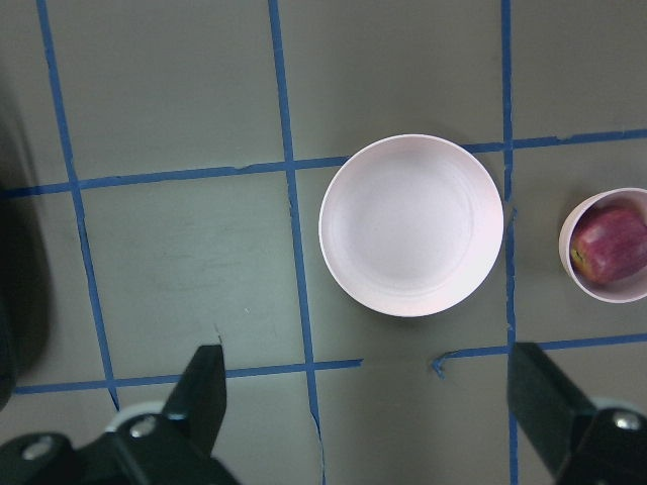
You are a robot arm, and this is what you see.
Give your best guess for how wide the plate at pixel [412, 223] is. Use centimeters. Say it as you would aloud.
twenty centimetres
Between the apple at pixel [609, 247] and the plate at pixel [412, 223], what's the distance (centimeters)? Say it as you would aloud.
twenty centimetres
